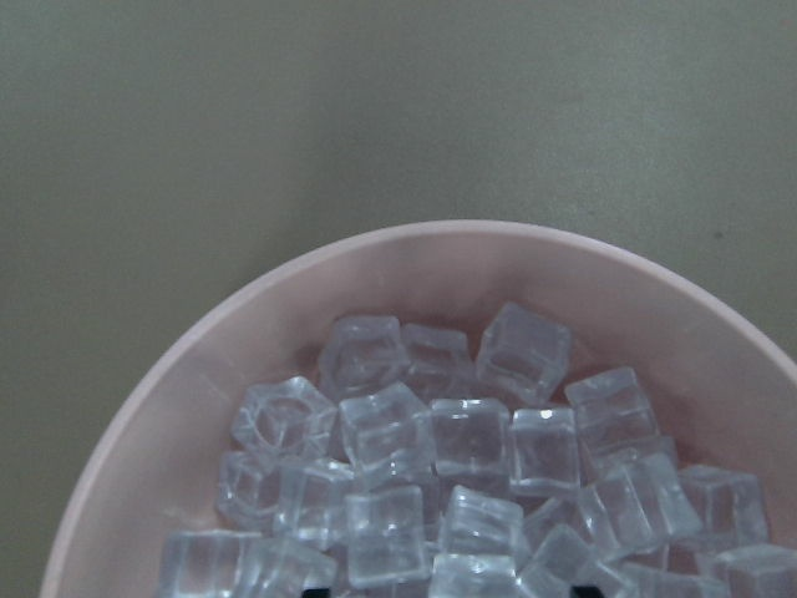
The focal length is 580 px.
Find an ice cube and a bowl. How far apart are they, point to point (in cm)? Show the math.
Ice cube: pixel (524, 351), depth ≈ 18.3 cm
Bowl: pixel (720, 383), depth ≈ 15.7 cm
Offset in the image plane ≈ 4.8 cm
Depth offset = 18.3 − 15.7 = 2.6 cm
Straight-line distance = √(offset in the image plane² + depth offset²) = √(4.8² + 2.6²) = 5.5 cm
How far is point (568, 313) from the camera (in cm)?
17.8
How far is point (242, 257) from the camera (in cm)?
26.1
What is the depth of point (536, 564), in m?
0.161
